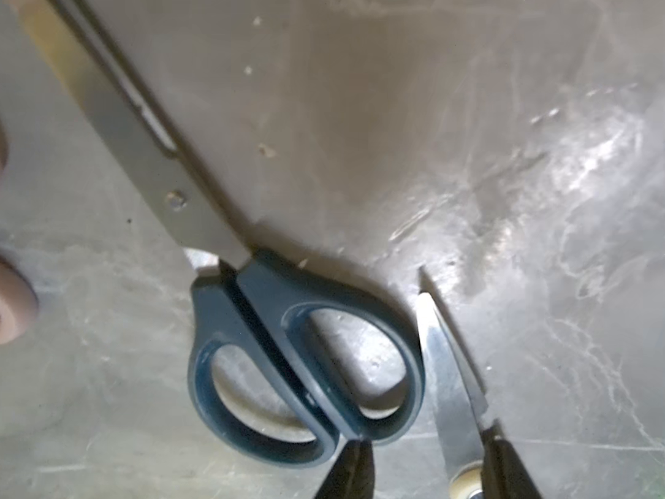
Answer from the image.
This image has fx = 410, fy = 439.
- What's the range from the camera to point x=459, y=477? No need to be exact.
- 15cm
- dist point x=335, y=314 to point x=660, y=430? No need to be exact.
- 12cm
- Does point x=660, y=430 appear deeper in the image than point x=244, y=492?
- no
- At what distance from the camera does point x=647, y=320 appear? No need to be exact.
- 11cm
